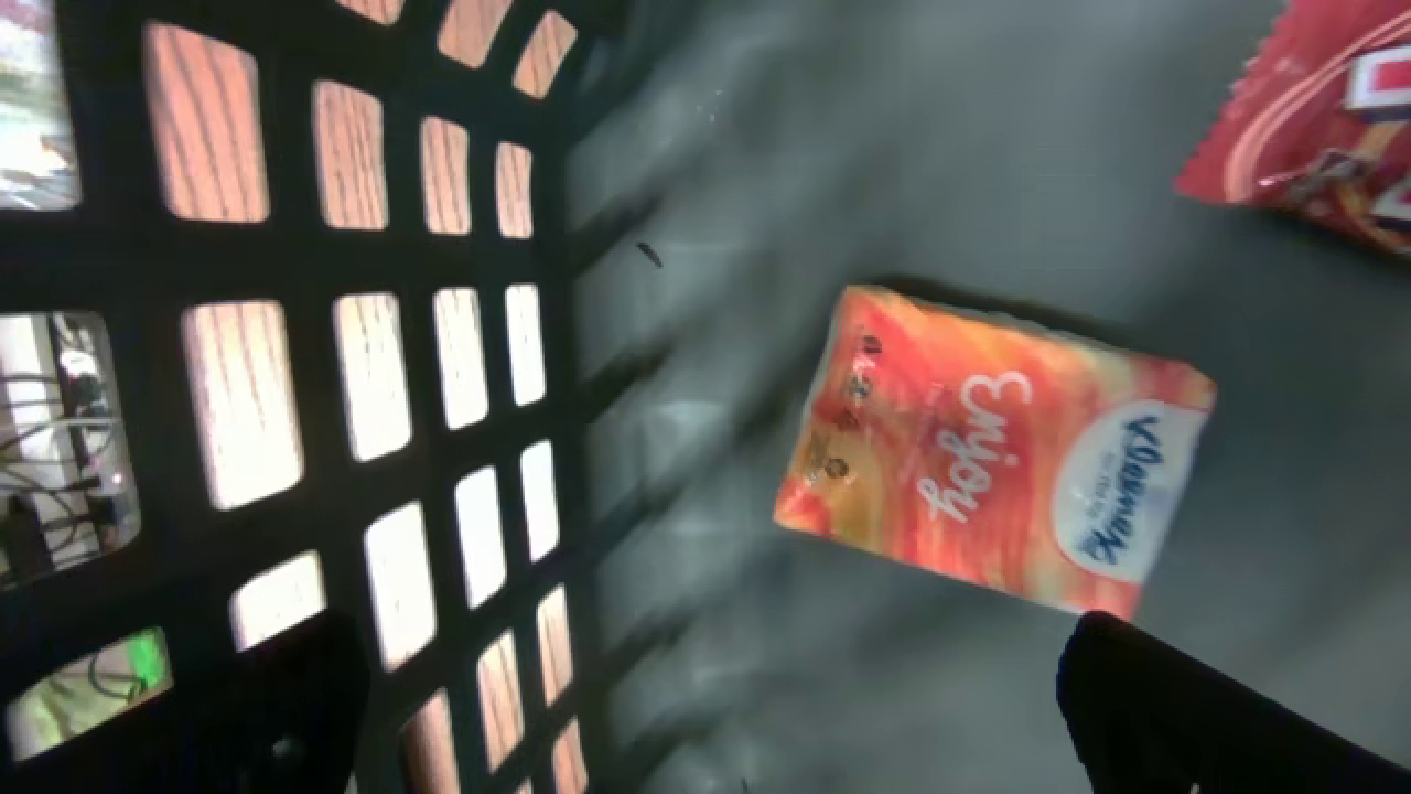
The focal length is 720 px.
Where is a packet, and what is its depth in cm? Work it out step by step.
Pixel: (997, 448)
Edges: (811, 396), (1177, 502)
Span in the image = √((1177 - 811)² + (502 - 396)²) = 381 px
True span ≈ 7.2 cm
Depth = focal length · true span / span in the image = 720 · 7.2 / 381 = 13.6 cm
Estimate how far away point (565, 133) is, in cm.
15.9
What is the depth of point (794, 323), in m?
0.17
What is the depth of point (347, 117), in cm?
10.2
